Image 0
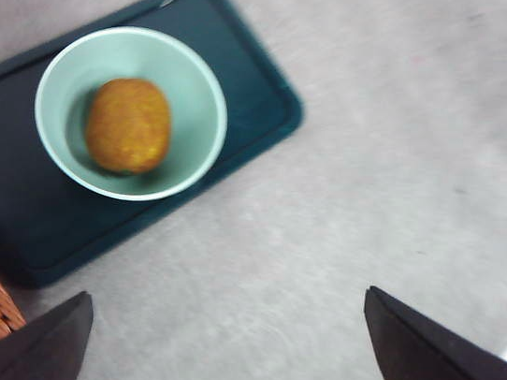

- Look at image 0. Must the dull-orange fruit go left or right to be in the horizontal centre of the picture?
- Right.
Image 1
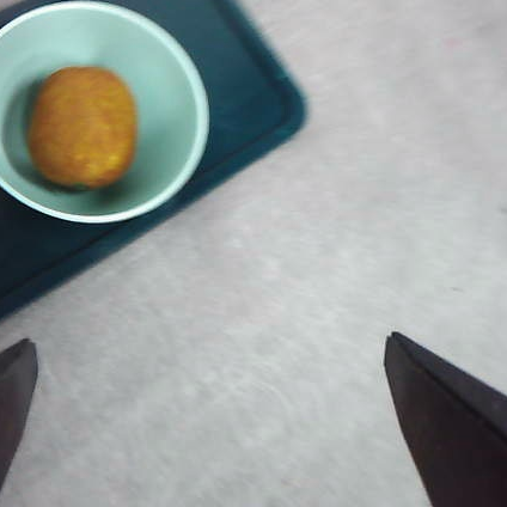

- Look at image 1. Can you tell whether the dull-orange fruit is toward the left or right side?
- Left.
